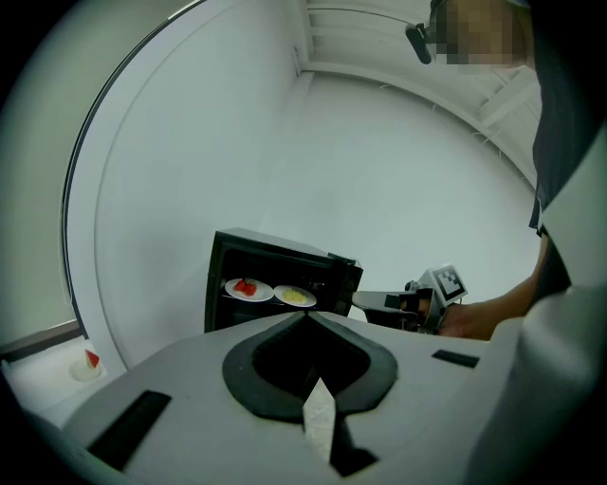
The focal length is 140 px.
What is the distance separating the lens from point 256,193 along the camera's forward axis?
1033mm

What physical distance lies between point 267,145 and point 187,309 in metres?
1.24

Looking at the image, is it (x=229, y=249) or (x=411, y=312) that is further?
(x=229, y=249)

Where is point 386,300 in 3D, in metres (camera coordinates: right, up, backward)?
(0.126, -0.092, -0.195)

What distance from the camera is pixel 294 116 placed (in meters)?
1.01

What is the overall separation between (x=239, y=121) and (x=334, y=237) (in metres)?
0.97

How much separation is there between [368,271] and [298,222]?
2.098ft

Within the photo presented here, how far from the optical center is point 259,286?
0.46 metres

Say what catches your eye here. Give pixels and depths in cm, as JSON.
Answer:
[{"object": "red food", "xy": [248, 287], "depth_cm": 39.9}, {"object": "yellow food", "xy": [296, 296], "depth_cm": 46.6}]

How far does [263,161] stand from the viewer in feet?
3.26

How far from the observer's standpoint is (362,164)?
98.4cm

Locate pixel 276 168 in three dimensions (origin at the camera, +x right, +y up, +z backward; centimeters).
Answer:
(-22.2, 58.1, -104.0)

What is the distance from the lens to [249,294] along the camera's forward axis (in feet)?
1.29

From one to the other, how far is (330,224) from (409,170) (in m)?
0.81

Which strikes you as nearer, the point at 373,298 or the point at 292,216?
the point at 373,298

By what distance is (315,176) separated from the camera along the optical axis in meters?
1.02

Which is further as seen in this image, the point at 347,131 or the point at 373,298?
the point at 347,131

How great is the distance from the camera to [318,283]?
18.28 inches
